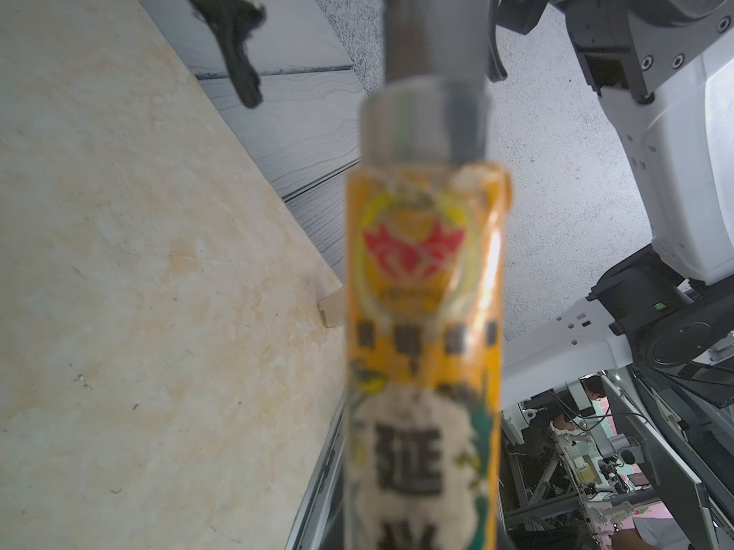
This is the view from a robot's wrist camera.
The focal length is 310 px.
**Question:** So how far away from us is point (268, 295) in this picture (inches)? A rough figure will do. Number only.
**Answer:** 17

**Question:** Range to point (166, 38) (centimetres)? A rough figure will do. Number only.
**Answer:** 54

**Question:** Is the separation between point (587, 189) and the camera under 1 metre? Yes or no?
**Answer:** Yes.

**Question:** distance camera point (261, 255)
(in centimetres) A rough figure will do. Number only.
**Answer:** 45

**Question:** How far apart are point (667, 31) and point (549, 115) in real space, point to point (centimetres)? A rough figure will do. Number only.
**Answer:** 39

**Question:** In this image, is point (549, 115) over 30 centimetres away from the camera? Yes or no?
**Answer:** Yes.

